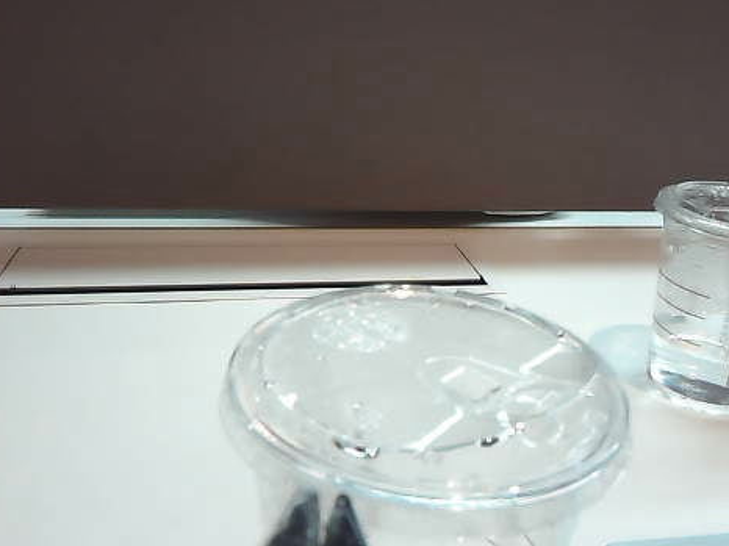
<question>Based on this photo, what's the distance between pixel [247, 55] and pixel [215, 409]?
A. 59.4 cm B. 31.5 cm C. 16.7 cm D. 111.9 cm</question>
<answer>B</answer>
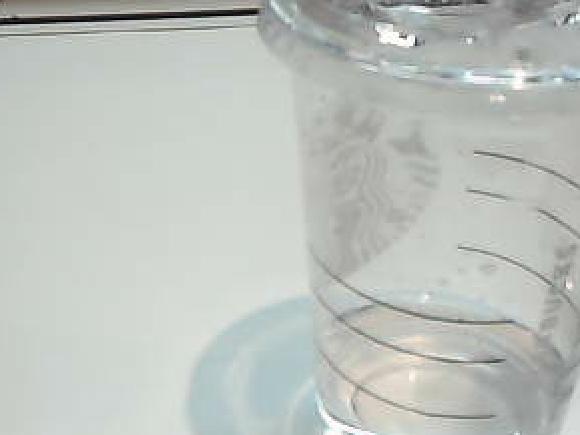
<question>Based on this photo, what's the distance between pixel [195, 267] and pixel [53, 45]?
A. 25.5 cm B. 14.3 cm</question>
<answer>A</answer>
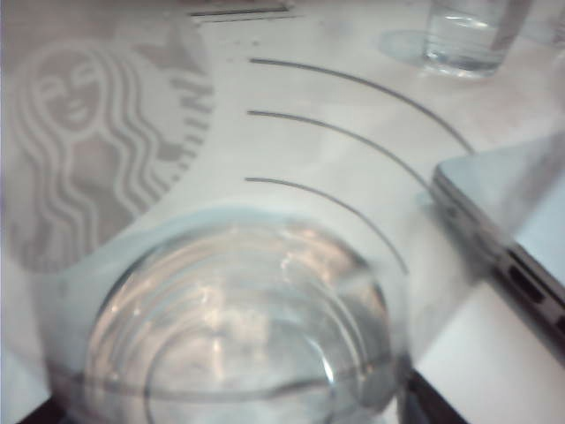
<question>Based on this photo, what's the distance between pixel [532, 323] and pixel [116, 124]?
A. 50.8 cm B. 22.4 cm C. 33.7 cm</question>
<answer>B</answer>
